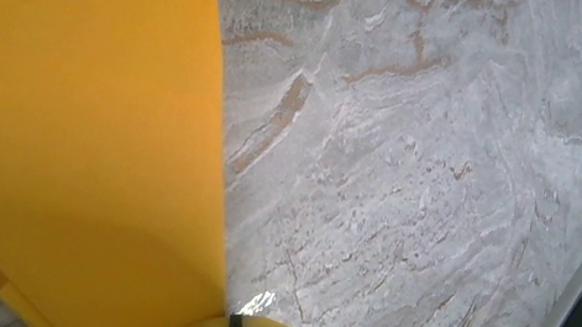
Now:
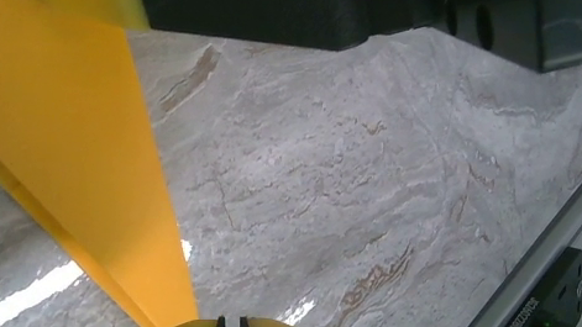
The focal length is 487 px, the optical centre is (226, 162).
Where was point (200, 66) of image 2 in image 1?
[286, 103]
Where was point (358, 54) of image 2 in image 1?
[458, 80]
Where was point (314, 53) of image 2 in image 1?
[415, 80]
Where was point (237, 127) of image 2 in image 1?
[321, 187]
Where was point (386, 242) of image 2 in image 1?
[452, 304]
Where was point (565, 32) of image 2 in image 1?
moved
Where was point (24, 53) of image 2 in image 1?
[27, 95]
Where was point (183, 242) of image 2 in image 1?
out of view
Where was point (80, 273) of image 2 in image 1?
out of view
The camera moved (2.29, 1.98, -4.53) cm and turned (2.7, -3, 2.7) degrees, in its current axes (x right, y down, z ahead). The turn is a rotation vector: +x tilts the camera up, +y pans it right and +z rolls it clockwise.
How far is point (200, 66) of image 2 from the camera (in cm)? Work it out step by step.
In image 1: (286, 103)
Lens distortion: small
Corrected for the turn = (286, 103) rotated by (-2.7, 3, -2.7) degrees = (309, 122)
Shift in x = 309 - 200 = 109 px
Pixels from centre = 309 - 226 = 83 px
Depth = (focal length × move right - pixels from centre × move ahead) / shift = (487 × 2.29 - 83 × (-4.53)) / 109 = (1115.23 - (-375.99)) / 109 = 1491.22 / 109 = 13.7 cm
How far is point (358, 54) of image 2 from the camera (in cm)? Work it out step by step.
In image 1: (458, 80)
Lens distortion: small
Corrected for the turn = (458, 80) rotated by (-2.7, 3, -2.7) degrees = (485, 90)
Shift in x = 485 - 358 = 127 px
Pixels from centre = 485 - 226 = 259 px
Depth = (focal length × move right - pixels from centre × move ahead) / shift = (487 × 2.29 - 259 × (-4.53)) / 127 = (1115.23 - (-1173.27)) / 127 = 2288.5 / 127 = 18.0 cm
